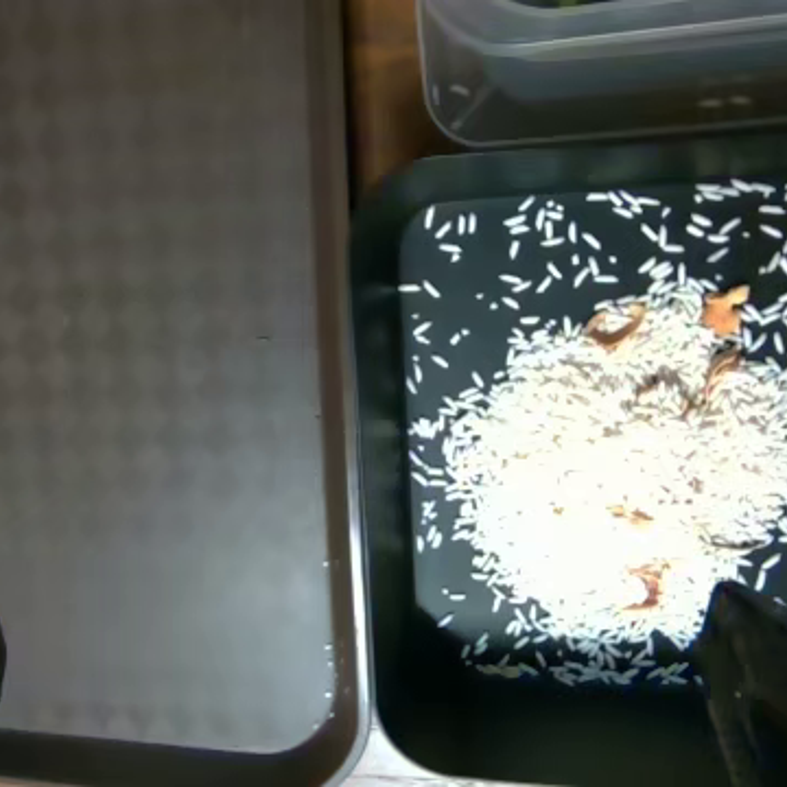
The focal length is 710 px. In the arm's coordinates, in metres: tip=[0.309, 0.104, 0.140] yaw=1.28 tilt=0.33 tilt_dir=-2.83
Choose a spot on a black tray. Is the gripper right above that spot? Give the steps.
Black tray: pixel (530, 731)
Going straight down, the gripper lands at: (422, 423)
Offset right in the picture ≈ 0.040 m
Offset up in the picture ≈ -0.104 m
Picture right, in the arm's axes = (cos(yaw), sin(yaw)) = (cos(1.28), sin(1.28)) = (0.287, 0.958)
Picture up, in the arm's axes = (-sin(yaw), cos(yaw)) = (-0.958, 0.287)
Move = offset right × picture right + offset up × picture up = 0.040 × (0.287, 0.958) + (-0.104) × (-0.958, 0.287) = (0.111, 0.008) m
New position = tip + move = (0.309, 0.104) + (0.111, 0.008) = (0.420, 0.112) m
Length of the move = √(0.111² + 0.008²) = 0.111 m
Lined up (within 0.02 m)? 0.111 ≥ 0.02, so no
